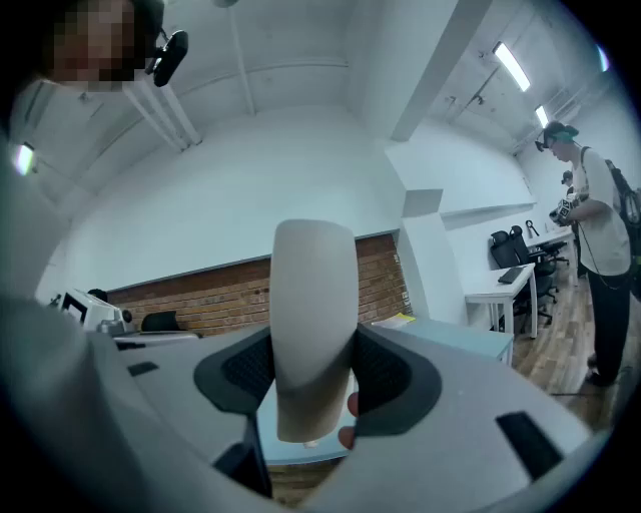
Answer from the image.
the spot at (232, 282) camera range: 41.3 inches
the spot at (324, 156) depth value: 46.8 inches
measured depth of the spot at (308, 264): 3.5 inches
the spot at (344, 272) distance from the spot at (210, 202): 52.3 inches
the spot at (232, 282) to the spot at (259, 211) dist: 22.3 inches
the spot at (259, 211) camera range: 40.7 inches
